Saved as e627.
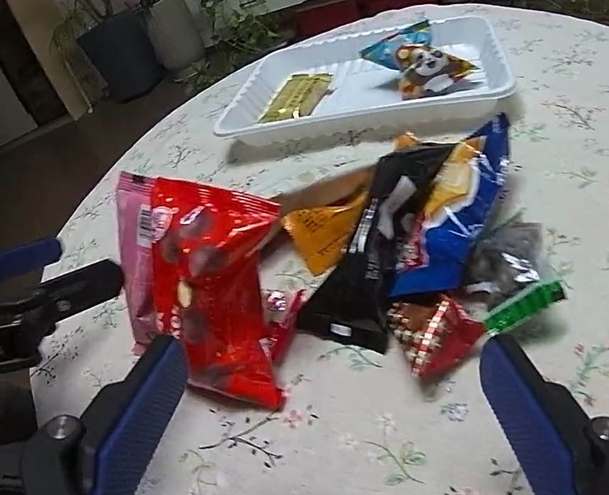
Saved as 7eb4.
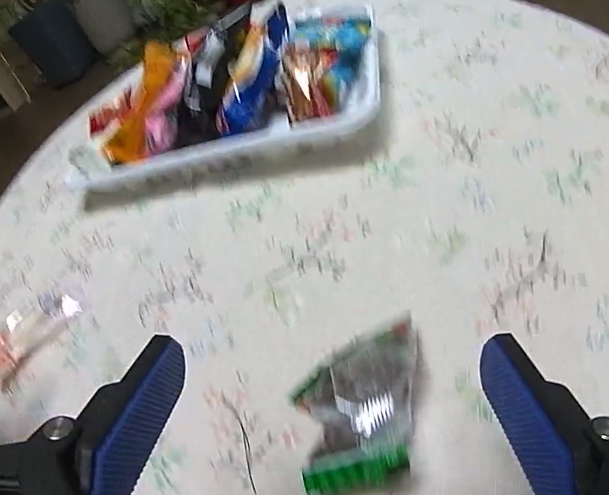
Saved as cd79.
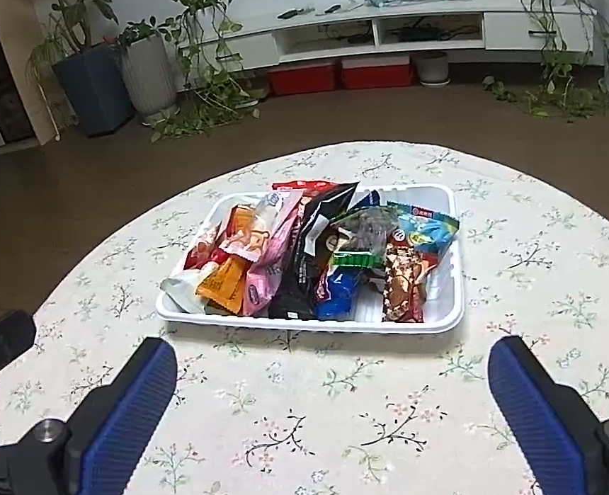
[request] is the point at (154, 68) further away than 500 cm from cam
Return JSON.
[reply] {"estimate": false}
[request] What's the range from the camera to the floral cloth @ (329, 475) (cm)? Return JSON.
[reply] {"estimate_cm": 27.0}
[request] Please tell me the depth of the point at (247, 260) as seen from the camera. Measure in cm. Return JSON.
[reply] {"estimate_cm": 40.1}
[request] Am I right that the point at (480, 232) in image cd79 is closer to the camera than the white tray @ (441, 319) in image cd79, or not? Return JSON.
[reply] {"estimate": false}
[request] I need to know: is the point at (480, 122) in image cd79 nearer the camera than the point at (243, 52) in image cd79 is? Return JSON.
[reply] {"estimate": true}
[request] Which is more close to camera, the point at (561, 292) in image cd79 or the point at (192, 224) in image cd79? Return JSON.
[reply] {"estimate": "point at (561, 292) in image cd79"}
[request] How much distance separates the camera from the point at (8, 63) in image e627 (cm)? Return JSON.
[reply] {"estimate_cm": 251.7}
